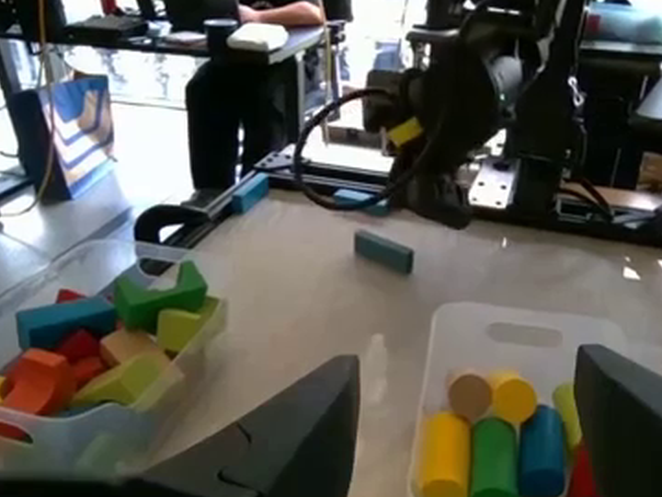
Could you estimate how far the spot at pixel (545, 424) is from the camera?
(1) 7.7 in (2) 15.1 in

2

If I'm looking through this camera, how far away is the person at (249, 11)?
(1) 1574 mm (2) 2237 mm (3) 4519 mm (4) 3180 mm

2

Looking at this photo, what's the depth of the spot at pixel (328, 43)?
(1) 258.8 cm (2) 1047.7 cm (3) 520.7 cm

1

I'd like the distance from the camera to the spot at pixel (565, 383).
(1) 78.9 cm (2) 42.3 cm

2

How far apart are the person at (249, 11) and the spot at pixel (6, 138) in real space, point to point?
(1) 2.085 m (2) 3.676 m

1

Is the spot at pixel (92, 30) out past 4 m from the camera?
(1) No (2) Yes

1

